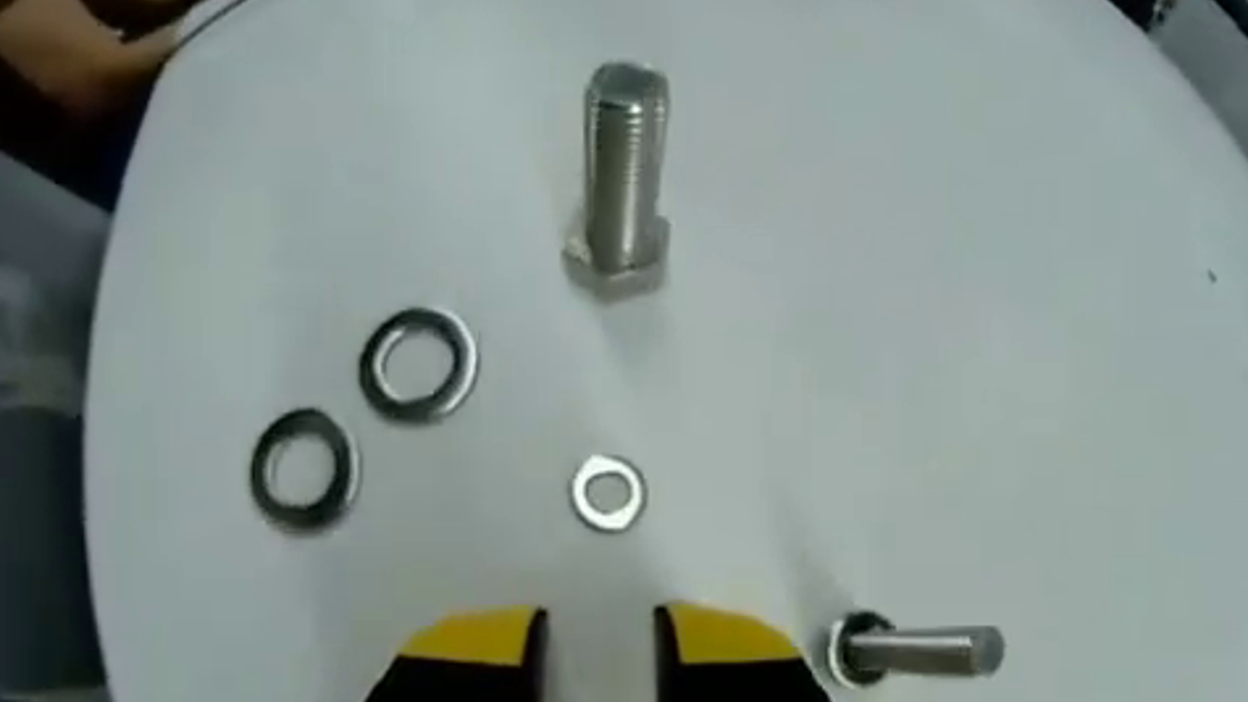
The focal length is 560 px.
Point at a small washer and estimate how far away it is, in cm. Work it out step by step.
Location: (610, 490)
Edge pixels: (571, 494), (647, 494)
Span in the image = 647 − 571 = 76 px
Real span ≈ 2.0 cm
Distance from the camera = focal length × real span ÷ span in the image = 560 × 2.0 ÷ 76 = 14.7 cm
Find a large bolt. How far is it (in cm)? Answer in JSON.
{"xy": [618, 182], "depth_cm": 13.0}
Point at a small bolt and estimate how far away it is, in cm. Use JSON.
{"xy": [915, 648], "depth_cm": 8.6}
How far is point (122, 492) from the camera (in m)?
0.14
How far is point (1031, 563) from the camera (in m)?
0.12
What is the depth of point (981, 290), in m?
0.17
